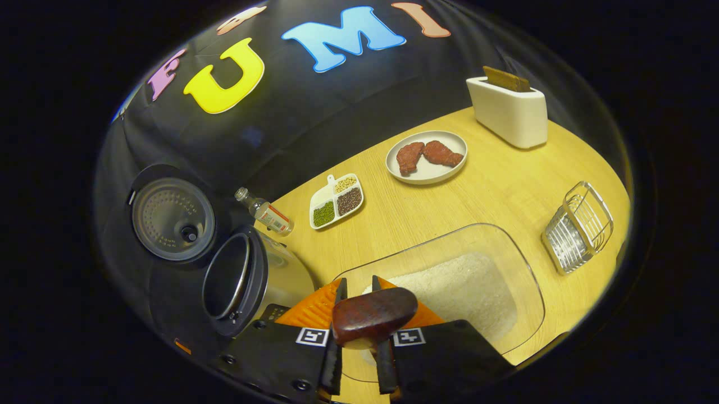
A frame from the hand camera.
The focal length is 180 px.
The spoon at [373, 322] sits 6.0 centimeters from the camera.
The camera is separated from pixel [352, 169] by 54.6 centimeters.
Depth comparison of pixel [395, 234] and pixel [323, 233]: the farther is pixel [323, 233].
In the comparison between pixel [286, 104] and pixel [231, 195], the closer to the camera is pixel [286, 104].
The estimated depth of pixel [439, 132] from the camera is 39.6 centimeters.
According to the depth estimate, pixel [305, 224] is 47.6 centimeters from the camera.
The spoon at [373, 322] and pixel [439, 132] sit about 47.6 centimeters from each other.
